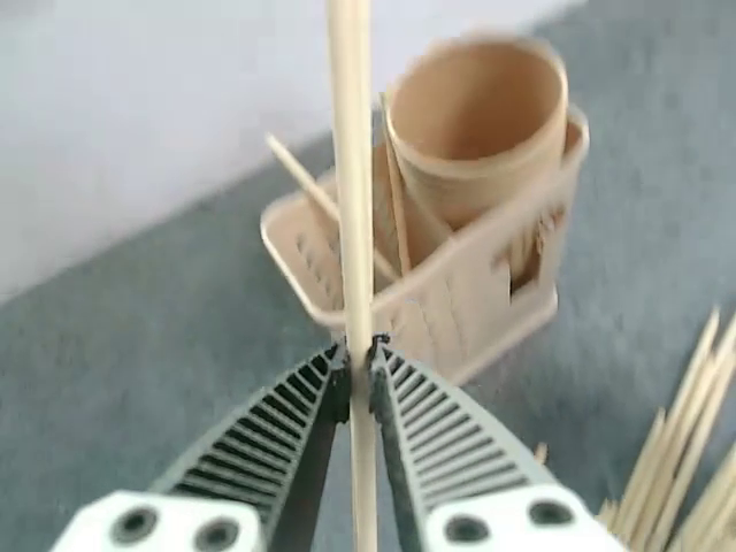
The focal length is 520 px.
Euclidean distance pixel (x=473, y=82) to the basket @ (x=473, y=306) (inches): 4.3
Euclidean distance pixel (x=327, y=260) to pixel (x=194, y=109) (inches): 9.3
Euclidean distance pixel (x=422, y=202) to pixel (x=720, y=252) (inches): 9.6
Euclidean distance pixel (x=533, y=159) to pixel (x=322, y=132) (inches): 13.0
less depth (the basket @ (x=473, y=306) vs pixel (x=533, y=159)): pixel (x=533, y=159)
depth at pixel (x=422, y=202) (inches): 9.1
